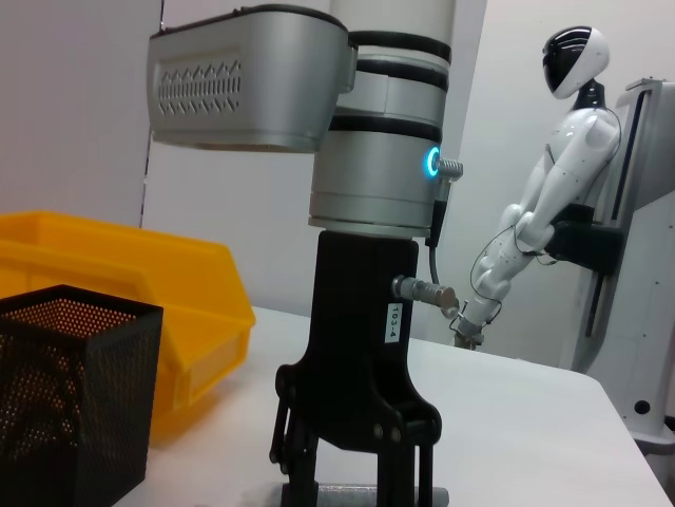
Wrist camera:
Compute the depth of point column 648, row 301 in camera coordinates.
Approximately 1.84 meters.
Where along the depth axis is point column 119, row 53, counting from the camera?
Approximately 0.80 meters.
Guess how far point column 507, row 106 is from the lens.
Approximately 2.35 meters.
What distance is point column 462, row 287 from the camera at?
Approximately 2.49 meters.
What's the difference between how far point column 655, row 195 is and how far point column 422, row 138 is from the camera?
Approximately 1.52 meters.
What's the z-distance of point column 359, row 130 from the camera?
Approximately 0.27 meters.
